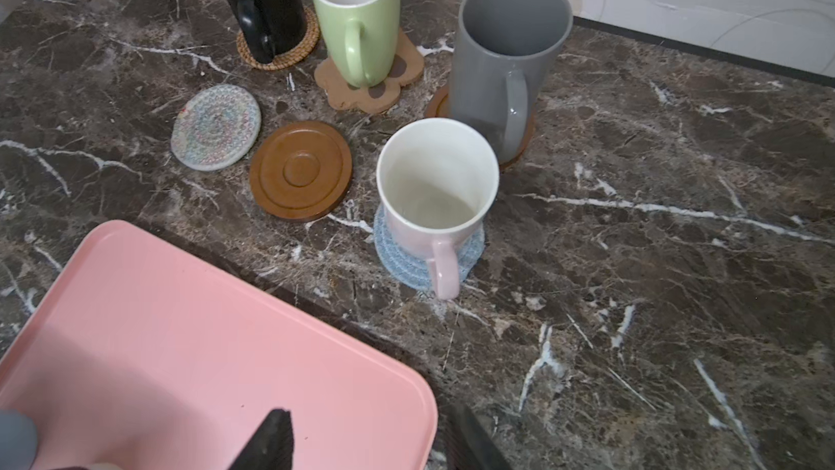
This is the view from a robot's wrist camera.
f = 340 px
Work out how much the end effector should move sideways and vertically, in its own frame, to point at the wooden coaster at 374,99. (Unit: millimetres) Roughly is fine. 10 right; 37 up
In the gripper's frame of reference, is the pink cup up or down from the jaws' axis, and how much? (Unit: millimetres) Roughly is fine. 9 up
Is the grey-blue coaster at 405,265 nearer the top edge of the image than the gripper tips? yes
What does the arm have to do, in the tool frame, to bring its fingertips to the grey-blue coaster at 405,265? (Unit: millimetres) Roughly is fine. 36 right; 82 down; 206 forward
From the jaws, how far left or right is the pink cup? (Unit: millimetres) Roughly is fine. 59 right
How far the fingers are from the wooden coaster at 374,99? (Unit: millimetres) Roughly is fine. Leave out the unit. 342
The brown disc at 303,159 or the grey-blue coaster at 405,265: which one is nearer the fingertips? grey-blue coaster
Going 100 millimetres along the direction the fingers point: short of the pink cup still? yes
